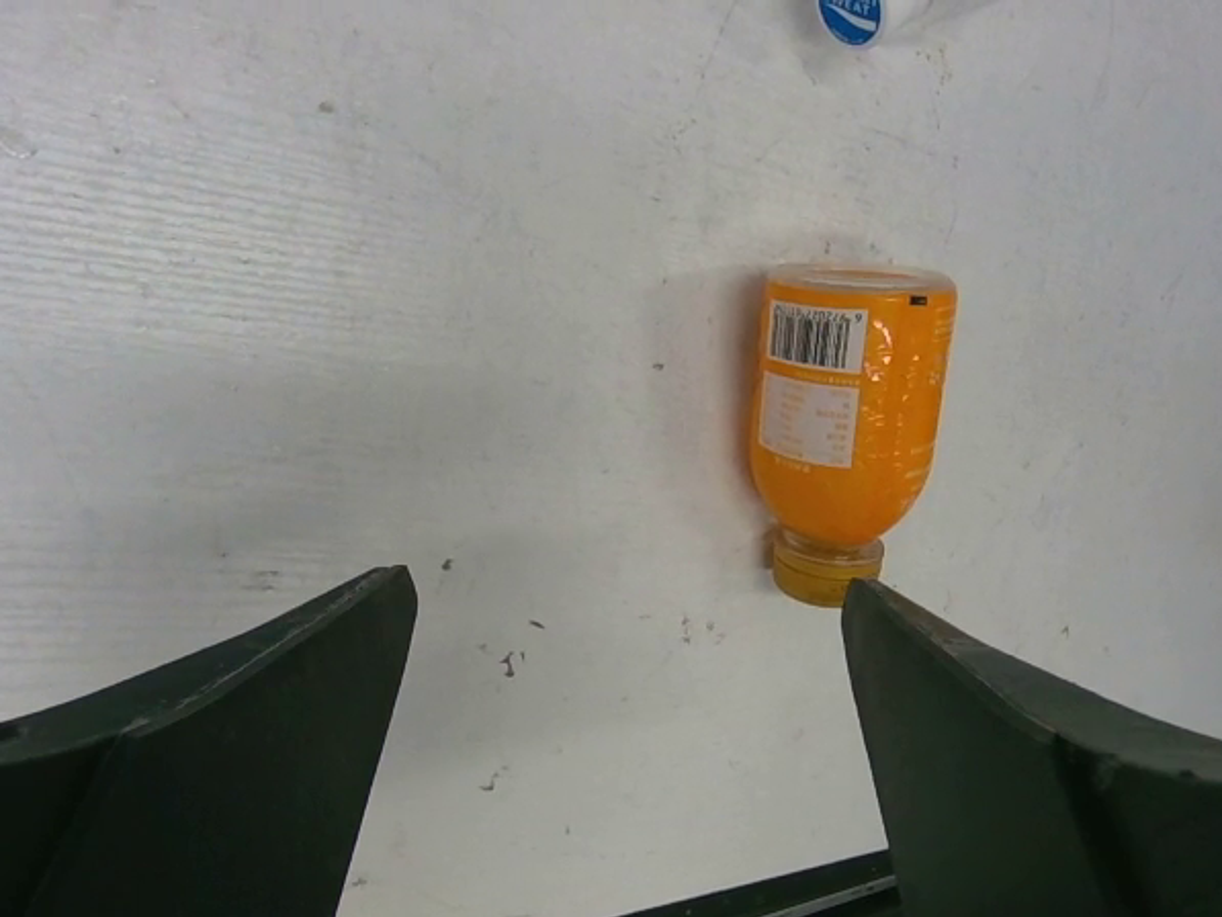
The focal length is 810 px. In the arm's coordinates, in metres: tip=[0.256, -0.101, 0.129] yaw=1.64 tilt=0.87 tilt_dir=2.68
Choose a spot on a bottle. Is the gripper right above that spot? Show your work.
Bottle: pixel (852, 336)
Spot straight below the gripper: (446, 501)
Gap right in the picture ≈ 0.110 m
Gap up in the picture ≈ 0.051 m
Picture right, in the arm's axes = (cos(yaw), sin(yaw)) = (cos(1.64), sin(1.64)) = (-0.069, 0.998)
Picture up, in the arm's axes = (-sin(yaw), cos(yaw)) = (-0.998, -0.069)
Move = gap right · picture right + gap up · picture up = 0.110 · (-0.069, 0.998) + 0.051 · (-0.998, -0.069) = (-0.058, 0.106) m
New position = tip + move = (0.256, -0.101) + (-0.058, 0.106) = (0.198, 0.005) m
Distance to move = √((-0.058)² + 0.106²) = 0.121 m
Lined up (within 0.02 m)? 0.121 ≥ 0.02, so no
